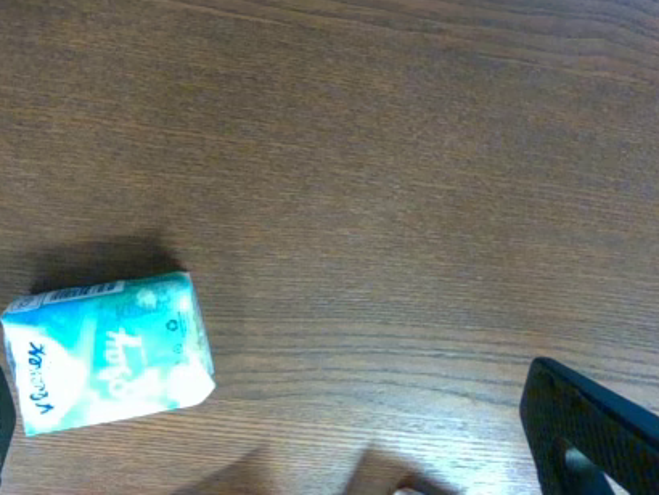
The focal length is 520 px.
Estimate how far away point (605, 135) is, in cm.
24.4
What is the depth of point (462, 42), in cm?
23.4
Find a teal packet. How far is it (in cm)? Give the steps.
Position in the image: (106, 347)
Edge pixels: (12, 368), (205, 333)
Size in pixels = sqrt((205 - 12)**2 + (368 - 333)**2) = 196 px
True size ~ 7.5 cm
Distance = focal length * true size / size in pixels = 520 * 7.5 / 196 = 19.9 cm
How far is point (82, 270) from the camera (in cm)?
22.6
